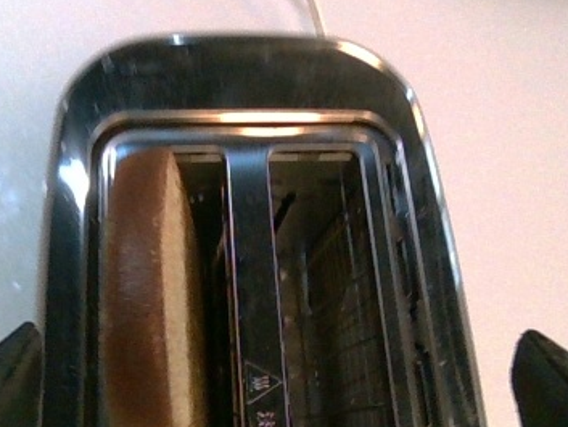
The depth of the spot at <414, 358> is twenty-four centimetres.
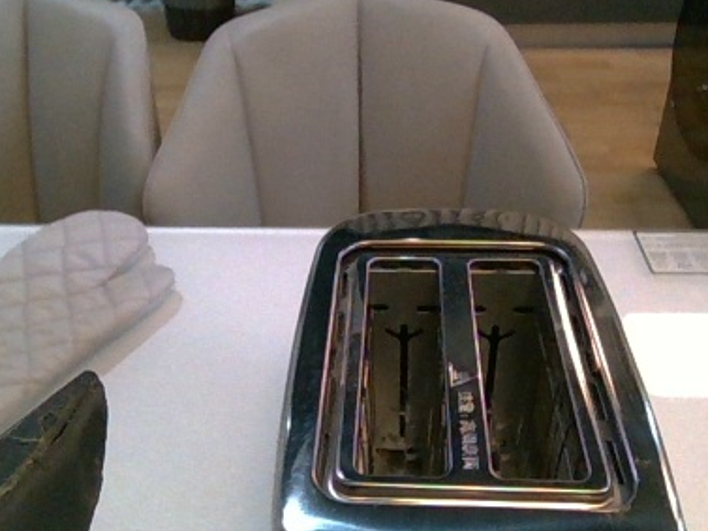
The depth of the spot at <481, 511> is twenty-seven centimetres.
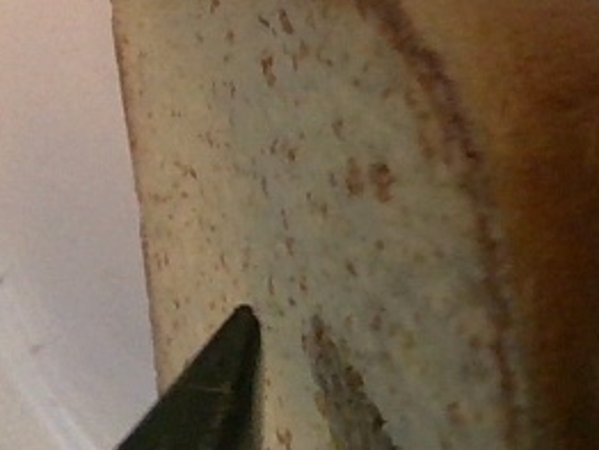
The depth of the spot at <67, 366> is twenty-five centimetres.
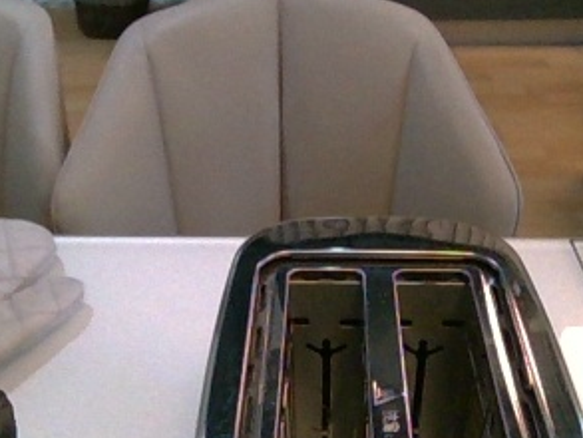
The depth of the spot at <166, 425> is fifty-six centimetres.
